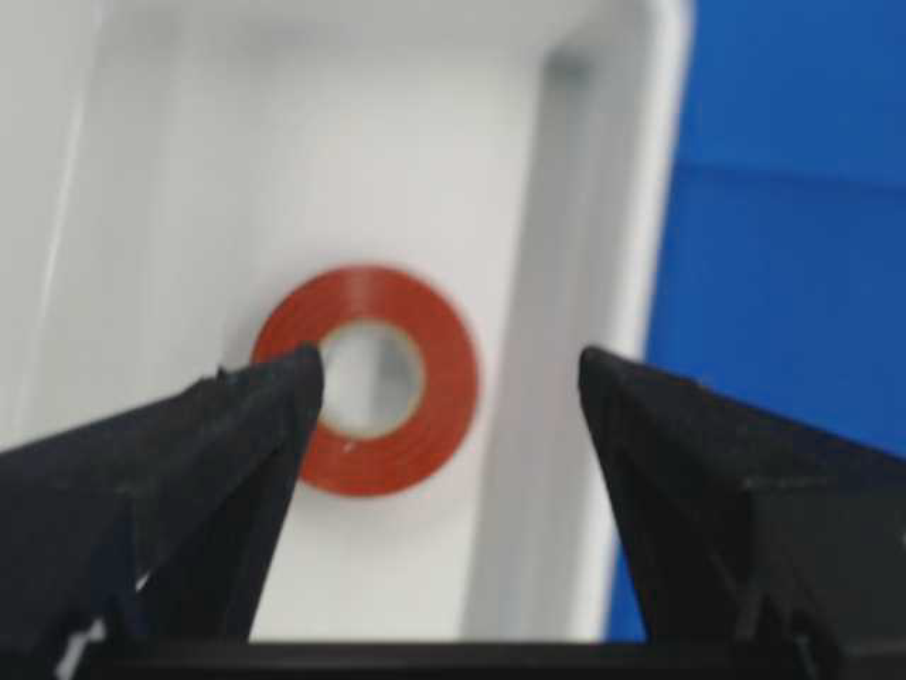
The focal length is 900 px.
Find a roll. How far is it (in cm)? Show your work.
Location: (446, 381)
Edge pixels: (328, 270), (420, 484)
Size in pixels = sqrt((420 - 328)^2 + (484 - 270)^2) = 233 px
True size: about 7.5 cm
Distance = focal length * true size / size in pixels = 900 * 7.5 / 233 = 29.0 cm
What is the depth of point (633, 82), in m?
0.272
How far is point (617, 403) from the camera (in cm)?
13.9
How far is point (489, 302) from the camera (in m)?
0.310
